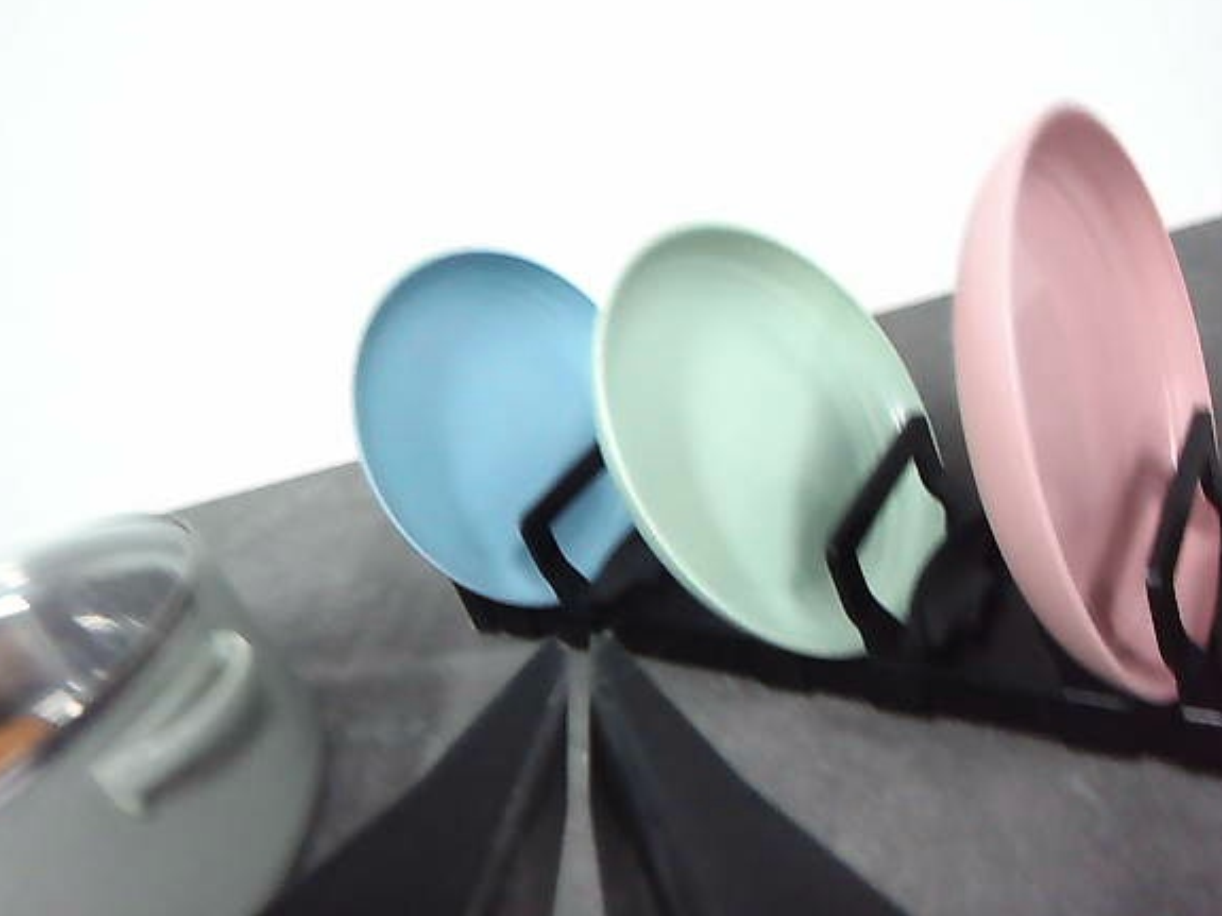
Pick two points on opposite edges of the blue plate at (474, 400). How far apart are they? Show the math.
Actual span ≈ 19.1 cm
Opposite edges: (474, 253), (474, 589)
Apparent span = 589 − 253 = 336 px
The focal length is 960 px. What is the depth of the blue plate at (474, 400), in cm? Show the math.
Distance = focal length × actual span / apparent span = 960 × 19.1 / 336 = 54.6 cm
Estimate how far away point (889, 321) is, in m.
0.714
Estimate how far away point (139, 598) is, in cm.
49.1
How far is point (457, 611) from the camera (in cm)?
58.3
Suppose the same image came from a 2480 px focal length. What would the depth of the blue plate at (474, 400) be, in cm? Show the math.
Distance = focal length × actual span / apparent span = 2480 × 19.1 / 336 = 141.0 cm
